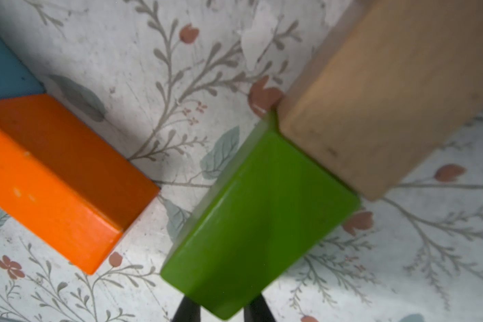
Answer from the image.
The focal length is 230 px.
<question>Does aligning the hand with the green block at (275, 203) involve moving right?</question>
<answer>Yes</answer>
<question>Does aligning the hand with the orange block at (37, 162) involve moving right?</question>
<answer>No</answer>
